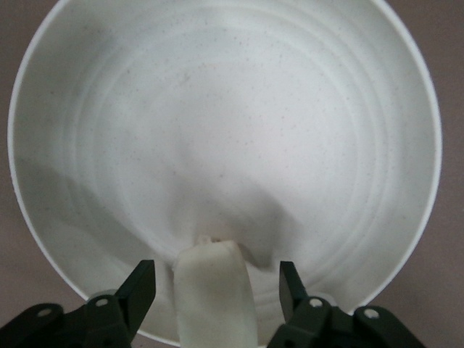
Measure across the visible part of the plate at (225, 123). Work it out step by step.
Physical size: about 20.1 cm
Opposite edges: (11, 174), (439, 174)
Size in pixels = 439 - 11 = 428 px
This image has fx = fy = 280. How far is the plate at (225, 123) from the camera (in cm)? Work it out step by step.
Depth = focal length * physical size / size in pixels = 280 * 20.1 / 428 = 13.1 cm
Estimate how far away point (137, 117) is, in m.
0.15
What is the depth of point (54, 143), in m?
0.14
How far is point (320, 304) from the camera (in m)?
0.11
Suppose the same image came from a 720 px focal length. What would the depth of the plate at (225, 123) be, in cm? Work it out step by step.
Depth = focal length * physical size / size in pixels = 720 * 20.1 / 428 = 33.8 cm
